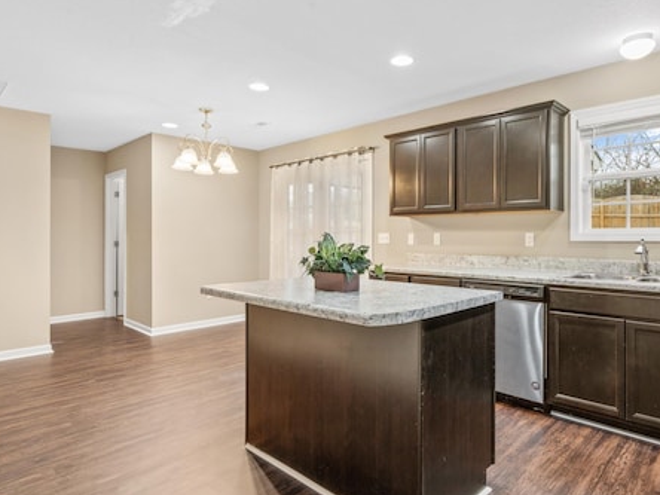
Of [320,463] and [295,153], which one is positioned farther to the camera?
[295,153]

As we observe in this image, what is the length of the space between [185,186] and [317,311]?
4628 millimetres

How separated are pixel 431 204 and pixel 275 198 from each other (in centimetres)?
278

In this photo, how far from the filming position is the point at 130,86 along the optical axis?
393cm

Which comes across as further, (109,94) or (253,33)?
(109,94)

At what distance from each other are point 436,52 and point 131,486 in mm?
3168

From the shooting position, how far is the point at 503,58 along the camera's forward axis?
316 cm

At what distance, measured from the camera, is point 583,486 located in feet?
7.01

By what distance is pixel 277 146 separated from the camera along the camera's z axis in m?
6.33

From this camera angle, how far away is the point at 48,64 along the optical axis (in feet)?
11.4

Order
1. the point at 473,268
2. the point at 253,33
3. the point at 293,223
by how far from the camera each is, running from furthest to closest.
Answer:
the point at 293,223, the point at 473,268, the point at 253,33

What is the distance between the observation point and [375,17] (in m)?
2.63

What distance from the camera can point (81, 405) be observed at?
3407 mm

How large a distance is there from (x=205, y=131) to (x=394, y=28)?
303 cm

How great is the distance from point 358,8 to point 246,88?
1.65 metres

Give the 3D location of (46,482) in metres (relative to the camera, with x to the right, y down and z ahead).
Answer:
(-1.38, 1.15, 2.36)

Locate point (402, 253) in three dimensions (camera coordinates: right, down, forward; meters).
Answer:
(0.77, 0.06, 4.71)

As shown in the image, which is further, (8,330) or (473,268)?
(8,330)

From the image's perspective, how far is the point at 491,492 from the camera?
2.12 meters

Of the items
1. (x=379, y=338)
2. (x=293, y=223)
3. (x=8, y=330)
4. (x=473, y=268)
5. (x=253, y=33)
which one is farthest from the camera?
(x=293, y=223)

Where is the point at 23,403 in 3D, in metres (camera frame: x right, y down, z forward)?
(-2.20, 1.12, 3.46)

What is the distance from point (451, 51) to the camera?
121 inches

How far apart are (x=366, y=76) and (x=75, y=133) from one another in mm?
3959
